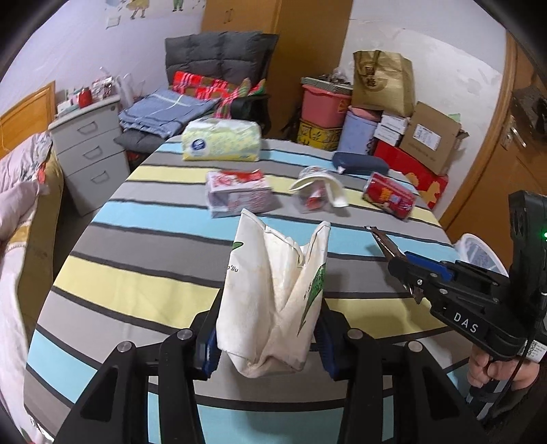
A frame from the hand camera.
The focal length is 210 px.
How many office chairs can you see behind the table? There is one office chair behind the table.
Find the distance between the spot at (137, 283) and the camera. [centimeters] 15.9 centimetres.
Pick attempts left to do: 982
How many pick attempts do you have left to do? 982 pick attempts
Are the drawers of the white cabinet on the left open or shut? The drawers are shut.
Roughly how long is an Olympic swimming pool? 50 metres
Range to point (193, 273)? [centimeters] 17.9 centimetres.
Compared with point (345, 76), is point (200, 113) closer to the camera? Yes or no? Yes.
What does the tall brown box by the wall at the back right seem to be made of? It seems to be made of cardboard.
